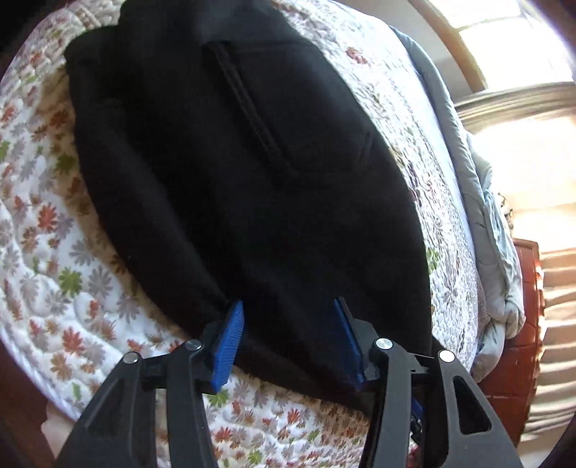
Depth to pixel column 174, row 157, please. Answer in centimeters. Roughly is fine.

approx. 9 cm

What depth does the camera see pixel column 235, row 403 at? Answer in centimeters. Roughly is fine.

approx. 11 cm

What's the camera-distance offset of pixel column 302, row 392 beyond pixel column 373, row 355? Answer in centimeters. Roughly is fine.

approx. 7 cm

